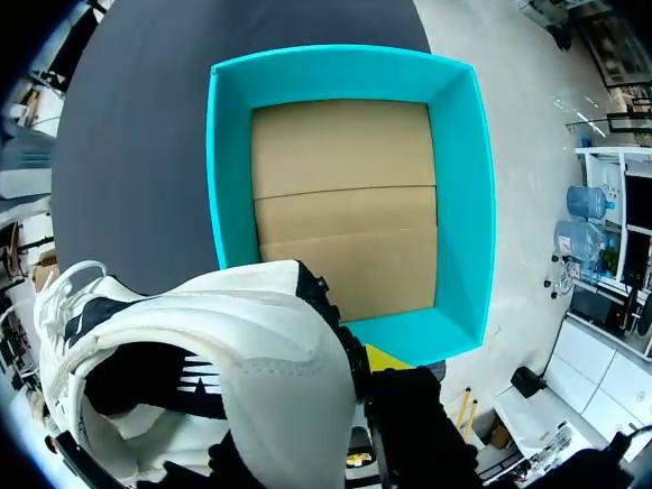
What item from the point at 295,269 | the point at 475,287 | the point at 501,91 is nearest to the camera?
the point at 295,269

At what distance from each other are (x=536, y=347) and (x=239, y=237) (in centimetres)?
259.4

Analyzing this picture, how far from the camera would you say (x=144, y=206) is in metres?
0.33

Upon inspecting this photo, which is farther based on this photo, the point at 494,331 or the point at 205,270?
the point at 494,331

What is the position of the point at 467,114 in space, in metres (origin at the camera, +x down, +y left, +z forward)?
(-0.166, -0.170, 0.222)

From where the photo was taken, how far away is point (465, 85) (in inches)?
8.15

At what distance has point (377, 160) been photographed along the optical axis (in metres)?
0.33

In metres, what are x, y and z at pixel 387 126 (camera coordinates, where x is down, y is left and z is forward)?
(-0.183, -0.090, 0.320)

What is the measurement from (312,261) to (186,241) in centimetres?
21.3

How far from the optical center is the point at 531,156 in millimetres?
1101

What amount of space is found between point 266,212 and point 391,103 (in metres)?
0.26

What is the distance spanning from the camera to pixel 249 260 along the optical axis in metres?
0.29

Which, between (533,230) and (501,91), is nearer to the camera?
(501,91)

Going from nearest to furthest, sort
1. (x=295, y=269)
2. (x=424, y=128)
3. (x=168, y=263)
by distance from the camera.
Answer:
(x=295, y=269)
(x=424, y=128)
(x=168, y=263)

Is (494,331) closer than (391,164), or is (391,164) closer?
(391,164)

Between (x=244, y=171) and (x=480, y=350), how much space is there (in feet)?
6.09

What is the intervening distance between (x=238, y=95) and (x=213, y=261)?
9.84 inches

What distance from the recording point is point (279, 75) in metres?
0.23

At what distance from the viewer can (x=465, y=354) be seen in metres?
1.34

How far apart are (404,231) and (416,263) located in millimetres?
56

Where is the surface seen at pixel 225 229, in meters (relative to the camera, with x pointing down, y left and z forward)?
(-0.016, 0.100, 0.218)

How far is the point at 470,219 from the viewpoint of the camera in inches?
10.22

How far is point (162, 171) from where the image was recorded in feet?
1.04
